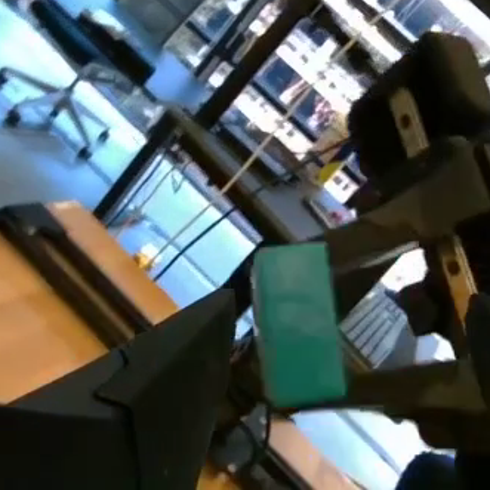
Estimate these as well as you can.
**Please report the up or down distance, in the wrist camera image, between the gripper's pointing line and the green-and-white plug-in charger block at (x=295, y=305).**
Up 0.2 cm.

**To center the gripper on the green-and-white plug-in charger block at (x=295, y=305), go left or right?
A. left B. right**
A

